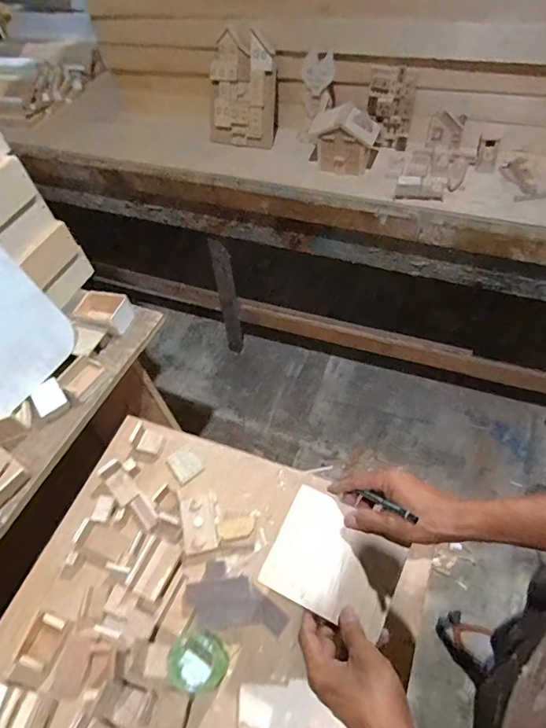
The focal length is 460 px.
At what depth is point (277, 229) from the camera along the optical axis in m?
1.335

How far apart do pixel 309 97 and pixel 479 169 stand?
19.12 inches

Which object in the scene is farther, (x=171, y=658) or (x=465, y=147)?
(x=465, y=147)

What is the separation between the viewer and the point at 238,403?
5.556 ft

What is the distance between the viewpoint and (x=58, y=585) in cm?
66.4

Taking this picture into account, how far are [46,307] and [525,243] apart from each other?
99.4 centimetres

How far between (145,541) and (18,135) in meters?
1.552

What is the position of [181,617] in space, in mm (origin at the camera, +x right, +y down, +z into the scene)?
(-118, 326, 595)

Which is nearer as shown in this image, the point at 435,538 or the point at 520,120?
the point at 435,538

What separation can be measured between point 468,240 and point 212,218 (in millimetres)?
727

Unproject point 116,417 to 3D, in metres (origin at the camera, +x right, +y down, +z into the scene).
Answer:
(-0.335, 0.114, 0.995)

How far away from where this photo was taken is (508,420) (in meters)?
1.566

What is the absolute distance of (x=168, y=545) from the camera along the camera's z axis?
649 mm

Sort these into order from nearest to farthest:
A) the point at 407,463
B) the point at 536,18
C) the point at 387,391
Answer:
the point at 536,18 < the point at 407,463 < the point at 387,391

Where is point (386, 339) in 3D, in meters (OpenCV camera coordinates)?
(0.382, -0.083, 1.556)

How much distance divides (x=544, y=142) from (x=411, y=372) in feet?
2.681

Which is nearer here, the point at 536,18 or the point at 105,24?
the point at 536,18

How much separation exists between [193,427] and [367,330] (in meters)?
0.737

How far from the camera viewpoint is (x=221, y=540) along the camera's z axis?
2.136 feet

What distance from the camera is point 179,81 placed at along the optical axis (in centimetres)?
142.5

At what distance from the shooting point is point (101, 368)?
83.4cm

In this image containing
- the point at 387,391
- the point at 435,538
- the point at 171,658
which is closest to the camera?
the point at 435,538

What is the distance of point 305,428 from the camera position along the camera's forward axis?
64.20 inches
